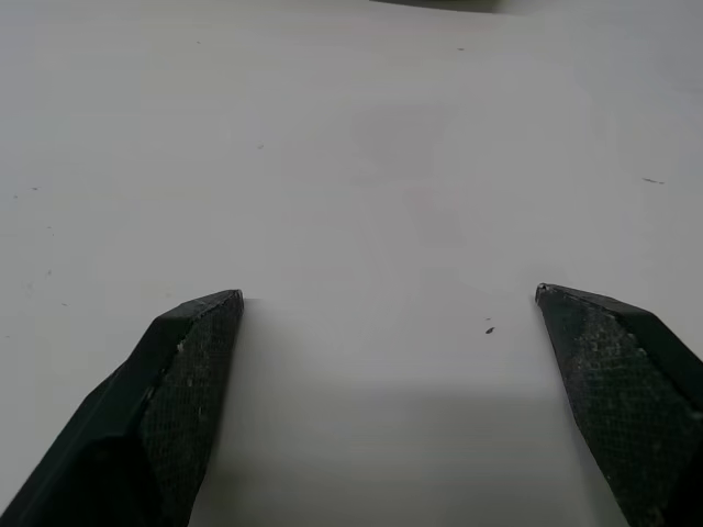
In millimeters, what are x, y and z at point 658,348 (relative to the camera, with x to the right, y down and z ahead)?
(48, 13, 66)

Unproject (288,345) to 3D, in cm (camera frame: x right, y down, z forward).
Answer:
(-1.4, 1.9, 10.0)

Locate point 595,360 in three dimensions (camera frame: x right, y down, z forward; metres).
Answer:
(0.045, 0.018, 0.078)

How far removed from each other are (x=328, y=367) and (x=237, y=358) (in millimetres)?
21

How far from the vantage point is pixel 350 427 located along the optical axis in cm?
8.9

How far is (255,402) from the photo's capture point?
0.303 feet

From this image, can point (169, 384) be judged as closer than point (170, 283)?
Yes

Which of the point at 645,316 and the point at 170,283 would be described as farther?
the point at 170,283

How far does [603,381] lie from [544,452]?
0.073 feet

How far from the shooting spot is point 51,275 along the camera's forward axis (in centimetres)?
11.0

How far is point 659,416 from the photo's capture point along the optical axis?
6.2 cm

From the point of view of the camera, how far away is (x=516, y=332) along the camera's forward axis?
102mm

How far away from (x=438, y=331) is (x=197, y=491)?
0.197 feet

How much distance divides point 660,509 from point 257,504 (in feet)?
0.216

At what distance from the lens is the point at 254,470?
0.277 feet

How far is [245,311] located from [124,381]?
4.2 cm

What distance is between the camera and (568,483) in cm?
8.5

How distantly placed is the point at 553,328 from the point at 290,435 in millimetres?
59

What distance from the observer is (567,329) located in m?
0.087

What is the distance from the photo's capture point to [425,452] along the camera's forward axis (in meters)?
0.087
